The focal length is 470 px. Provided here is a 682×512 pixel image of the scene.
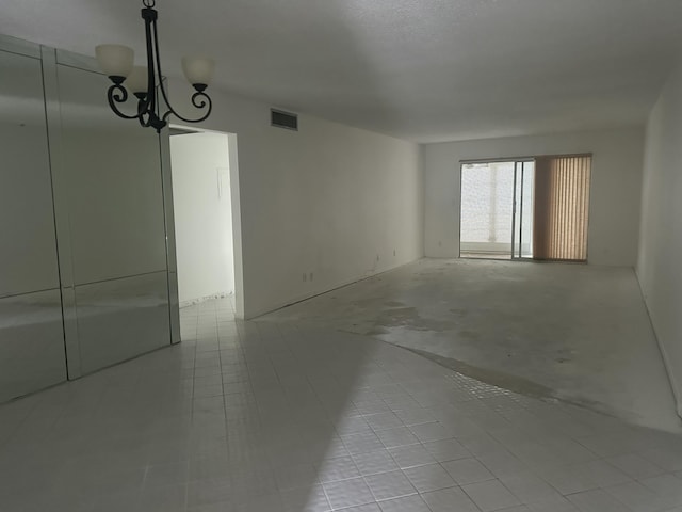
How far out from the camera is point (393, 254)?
9055 mm

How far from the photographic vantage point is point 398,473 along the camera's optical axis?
226 centimetres

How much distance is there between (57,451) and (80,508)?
62 centimetres

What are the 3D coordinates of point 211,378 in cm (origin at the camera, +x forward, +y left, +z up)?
(353, 98, -92)

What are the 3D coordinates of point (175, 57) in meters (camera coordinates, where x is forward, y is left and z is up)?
(3.64, 1.29, 1.55)

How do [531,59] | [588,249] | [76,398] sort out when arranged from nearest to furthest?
[76,398]
[531,59]
[588,249]

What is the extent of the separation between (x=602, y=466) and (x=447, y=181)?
27.5 feet

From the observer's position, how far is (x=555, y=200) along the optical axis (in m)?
9.12

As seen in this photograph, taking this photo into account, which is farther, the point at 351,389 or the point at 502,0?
the point at 351,389

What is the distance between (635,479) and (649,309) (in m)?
3.73

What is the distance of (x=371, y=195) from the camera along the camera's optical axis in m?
8.08

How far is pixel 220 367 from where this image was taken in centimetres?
376

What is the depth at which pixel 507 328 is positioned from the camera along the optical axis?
477 centimetres

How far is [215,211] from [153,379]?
131 inches

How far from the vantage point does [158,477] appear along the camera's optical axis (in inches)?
88.3

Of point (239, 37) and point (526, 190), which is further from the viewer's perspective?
point (526, 190)

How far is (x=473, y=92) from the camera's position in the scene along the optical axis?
5086mm

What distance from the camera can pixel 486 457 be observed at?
7.78 ft

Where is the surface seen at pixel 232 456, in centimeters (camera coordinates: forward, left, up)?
(244, 56, -104)

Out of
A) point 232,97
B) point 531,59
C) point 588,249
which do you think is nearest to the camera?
point 531,59

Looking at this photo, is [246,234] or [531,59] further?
[246,234]

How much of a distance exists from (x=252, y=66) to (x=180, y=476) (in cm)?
314

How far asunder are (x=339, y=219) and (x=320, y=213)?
55cm
